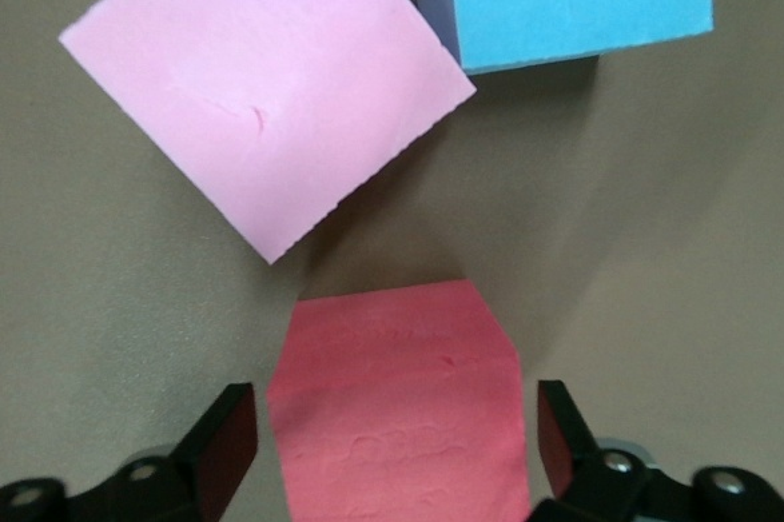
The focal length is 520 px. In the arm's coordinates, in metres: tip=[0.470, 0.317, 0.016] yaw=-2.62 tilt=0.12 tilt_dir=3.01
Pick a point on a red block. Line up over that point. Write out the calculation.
Red block: at (401, 402)
Going straight down, the gripper lands at: (396, 393)
Error right in the picture ~ 0.000 m
Error up in the picture ~ 0.018 m
Picture right, in the arm's axes = (cos(yaw), sin(yaw)) = (cos(-2.62), sin(-2.62)) = (-0.867, -0.498)
Picture up, in the arm's axes = (-sin(yaw), cos(yaw)) = (0.498, -0.867)
Move = error right * picture right + error up * picture up = 0.000 * (-0.867, -0.498) + 0.018 * (0.498, -0.867) = (0.009, -0.016) m
New position = tip + move = (0.470, 0.317) + (0.009, -0.016) = (0.479, 0.301) m
Distance to move = sqrt(0.009**2 + (-0.016)**2) = 0.018 m
Lined up before moving (within 0.02 m)? 0.018 < 0.02, so yes
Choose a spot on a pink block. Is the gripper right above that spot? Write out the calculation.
Pink block: at (267, 64)
Going straight down, the gripper lands at: (396, 393)
Error right in the picture ~ -0.026 m
Error up in the picture ~ 0.098 m
Picture right, in the arm's axes = (cos(yaw), sin(yaw)) = (cos(-2.62), sin(-2.62)) = (-0.867, -0.498)
Picture up, in the arm's axes = (-sin(yaw), cos(yaw)) = (0.498, -0.867)
Move = error right * picture right + error up * picture up = -0.026 * (-0.867, -0.498) + 0.098 * (0.498, -0.867) = (0.071, -0.072) m
New position = tip + move = (0.470, 0.317) + (0.071, -0.072) = (0.541, 0.245) m
Distance to move = sqrt(0.071**2 + (-0.072)**2) = 0.101 m
Lined up (within 0.02 m)? 0.101 >= 0.02, so no
